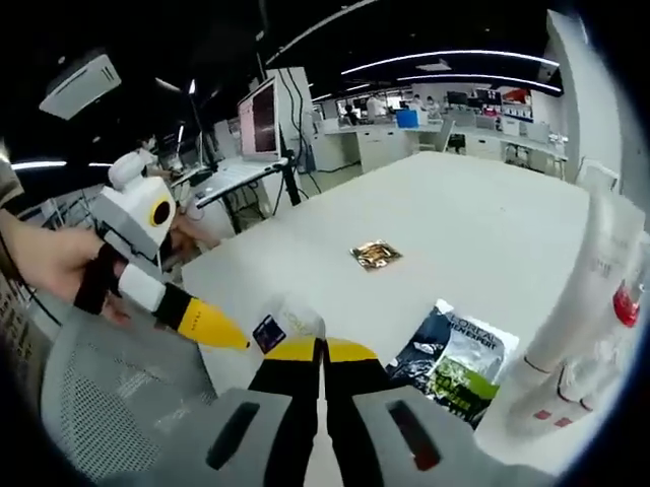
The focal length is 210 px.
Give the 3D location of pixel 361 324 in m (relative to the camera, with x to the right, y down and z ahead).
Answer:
(0.045, 0.094, 0.234)

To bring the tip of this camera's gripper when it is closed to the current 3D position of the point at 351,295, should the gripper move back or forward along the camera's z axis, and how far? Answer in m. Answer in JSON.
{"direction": "forward", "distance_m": 0.148}

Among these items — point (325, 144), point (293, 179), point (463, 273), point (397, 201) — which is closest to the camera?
point (463, 273)

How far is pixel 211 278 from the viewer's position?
37.7cm

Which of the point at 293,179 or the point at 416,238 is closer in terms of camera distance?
the point at 416,238

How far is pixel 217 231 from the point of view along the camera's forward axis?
1563 millimetres

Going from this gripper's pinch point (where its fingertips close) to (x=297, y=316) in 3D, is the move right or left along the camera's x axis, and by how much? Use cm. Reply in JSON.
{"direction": "left", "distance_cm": 2.8}

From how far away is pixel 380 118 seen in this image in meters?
3.726

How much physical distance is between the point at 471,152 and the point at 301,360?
2.446 metres

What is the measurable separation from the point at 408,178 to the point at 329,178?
2.901 metres

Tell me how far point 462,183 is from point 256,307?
25.01 inches

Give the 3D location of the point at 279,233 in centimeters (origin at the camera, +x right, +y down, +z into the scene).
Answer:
(-9.5, -2.1, 47.5)

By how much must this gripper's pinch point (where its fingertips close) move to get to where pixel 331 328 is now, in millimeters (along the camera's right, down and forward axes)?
(0, 45, 111)

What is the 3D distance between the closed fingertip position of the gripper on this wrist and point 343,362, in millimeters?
49

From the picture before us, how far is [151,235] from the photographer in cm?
15.2

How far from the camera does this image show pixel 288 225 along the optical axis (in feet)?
1.640

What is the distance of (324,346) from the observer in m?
0.104

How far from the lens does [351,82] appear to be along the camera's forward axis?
427.4 cm

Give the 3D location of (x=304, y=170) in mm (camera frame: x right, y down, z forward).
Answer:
(-344, -1386, 3926)

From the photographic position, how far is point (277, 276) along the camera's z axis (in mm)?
344

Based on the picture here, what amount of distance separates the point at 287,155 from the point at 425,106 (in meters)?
5.407

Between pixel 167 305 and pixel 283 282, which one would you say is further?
pixel 283 282

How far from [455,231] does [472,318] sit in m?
0.195

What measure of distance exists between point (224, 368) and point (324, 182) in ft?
10.626

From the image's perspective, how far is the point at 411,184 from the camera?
0.580 metres

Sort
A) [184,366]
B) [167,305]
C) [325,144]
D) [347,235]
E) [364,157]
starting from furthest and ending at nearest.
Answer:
[325,144]
[364,157]
[347,235]
[184,366]
[167,305]

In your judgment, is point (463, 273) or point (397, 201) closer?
point (463, 273)
